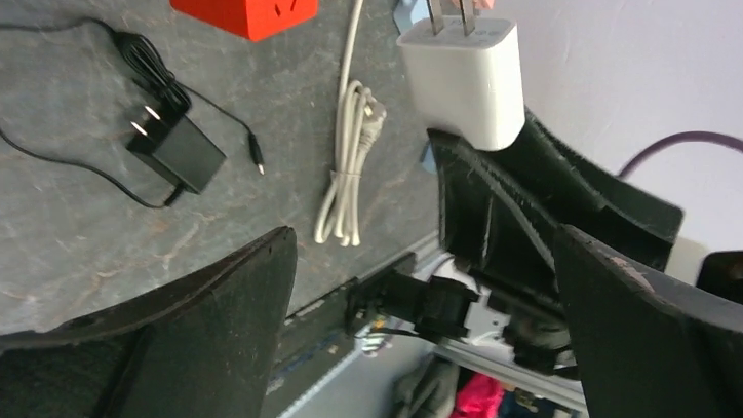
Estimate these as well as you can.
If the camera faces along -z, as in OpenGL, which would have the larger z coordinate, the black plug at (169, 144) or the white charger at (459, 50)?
The white charger.
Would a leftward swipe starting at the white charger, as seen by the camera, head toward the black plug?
Yes.
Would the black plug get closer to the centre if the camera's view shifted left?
Yes.
